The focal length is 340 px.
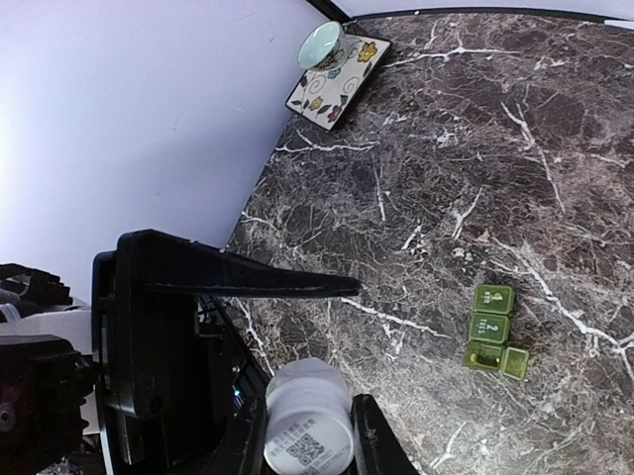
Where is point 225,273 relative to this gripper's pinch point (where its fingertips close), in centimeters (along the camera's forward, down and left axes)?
(2.1, -4.0, 2.9)

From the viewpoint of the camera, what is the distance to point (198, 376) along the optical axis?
5.54 inches

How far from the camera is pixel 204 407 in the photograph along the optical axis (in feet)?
0.452

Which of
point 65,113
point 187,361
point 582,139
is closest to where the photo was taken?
point 187,361

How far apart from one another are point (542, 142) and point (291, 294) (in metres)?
0.368

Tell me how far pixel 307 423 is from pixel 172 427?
0.233ft

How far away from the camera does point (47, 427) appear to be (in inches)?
2.43

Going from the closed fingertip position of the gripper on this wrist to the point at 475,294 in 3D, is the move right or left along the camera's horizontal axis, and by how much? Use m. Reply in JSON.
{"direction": "right", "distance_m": 0.172}

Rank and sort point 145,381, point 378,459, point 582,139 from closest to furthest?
point 378,459, point 145,381, point 582,139

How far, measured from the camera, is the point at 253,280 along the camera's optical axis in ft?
0.372

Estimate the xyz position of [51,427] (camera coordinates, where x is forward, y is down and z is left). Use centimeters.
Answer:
(6.3, 5.1, 6.9)

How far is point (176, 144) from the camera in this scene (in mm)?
665

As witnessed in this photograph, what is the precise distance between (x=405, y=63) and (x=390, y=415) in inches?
21.07

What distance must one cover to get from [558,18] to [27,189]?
0.957 m

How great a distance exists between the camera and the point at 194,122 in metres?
0.665

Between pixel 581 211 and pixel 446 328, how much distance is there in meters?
0.199

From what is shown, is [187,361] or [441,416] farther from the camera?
[441,416]

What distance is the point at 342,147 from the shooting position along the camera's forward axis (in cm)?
56.9

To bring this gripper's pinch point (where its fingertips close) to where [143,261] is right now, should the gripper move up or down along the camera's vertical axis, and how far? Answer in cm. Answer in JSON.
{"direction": "up", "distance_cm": 4.3}

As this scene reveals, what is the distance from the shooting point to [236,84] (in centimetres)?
67.9

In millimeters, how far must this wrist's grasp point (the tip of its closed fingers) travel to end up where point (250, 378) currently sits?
529

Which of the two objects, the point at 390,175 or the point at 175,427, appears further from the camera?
the point at 390,175

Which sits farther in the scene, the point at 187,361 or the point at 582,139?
the point at 582,139

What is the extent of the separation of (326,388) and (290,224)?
525mm

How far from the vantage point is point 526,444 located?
0.805 ft

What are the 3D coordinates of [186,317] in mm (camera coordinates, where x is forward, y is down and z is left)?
(141, 35, 53)

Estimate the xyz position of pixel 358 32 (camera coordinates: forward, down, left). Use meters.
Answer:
(0.633, -0.444, -0.108)
